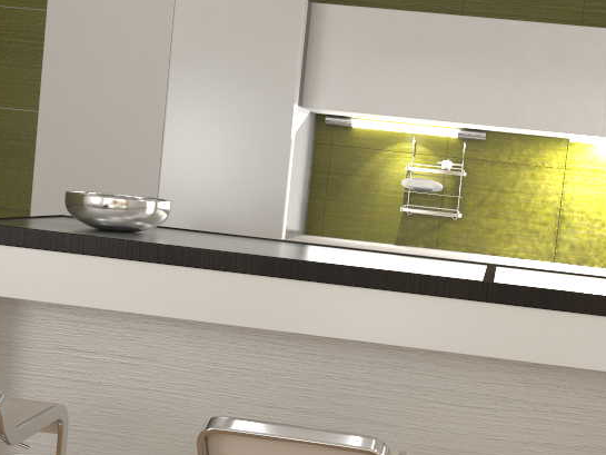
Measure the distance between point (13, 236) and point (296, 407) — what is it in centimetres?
92

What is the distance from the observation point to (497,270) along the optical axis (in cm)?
296

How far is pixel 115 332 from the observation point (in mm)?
2961

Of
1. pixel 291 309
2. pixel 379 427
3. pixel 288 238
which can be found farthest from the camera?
pixel 288 238

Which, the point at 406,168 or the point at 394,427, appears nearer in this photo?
the point at 394,427

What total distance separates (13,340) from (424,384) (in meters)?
1.23

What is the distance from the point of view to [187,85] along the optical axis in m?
4.08

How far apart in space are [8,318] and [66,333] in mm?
184

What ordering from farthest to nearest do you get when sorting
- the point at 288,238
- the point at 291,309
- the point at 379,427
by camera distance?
the point at 288,238 > the point at 379,427 > the point at 291,309

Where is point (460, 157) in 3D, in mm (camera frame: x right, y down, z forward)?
(698, -310, 4324)

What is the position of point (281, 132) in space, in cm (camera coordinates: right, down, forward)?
(-8, -38, 401)

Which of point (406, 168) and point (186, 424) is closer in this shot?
point (186, 424)

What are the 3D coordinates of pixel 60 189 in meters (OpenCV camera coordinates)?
(-1.00, -0.16, 4.21)

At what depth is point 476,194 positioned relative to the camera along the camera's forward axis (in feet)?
14.2

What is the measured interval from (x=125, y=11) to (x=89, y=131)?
51 centimetres

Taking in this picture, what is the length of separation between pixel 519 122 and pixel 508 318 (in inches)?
63.2

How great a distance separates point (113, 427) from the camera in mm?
2971

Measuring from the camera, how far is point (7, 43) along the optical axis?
423 centimetres

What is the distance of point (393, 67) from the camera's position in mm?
4035

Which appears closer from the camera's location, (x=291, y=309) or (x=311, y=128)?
(x=291, y=309)

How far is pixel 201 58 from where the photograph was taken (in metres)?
4.06

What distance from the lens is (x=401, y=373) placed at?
279 centimetres

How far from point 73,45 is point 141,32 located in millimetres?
294
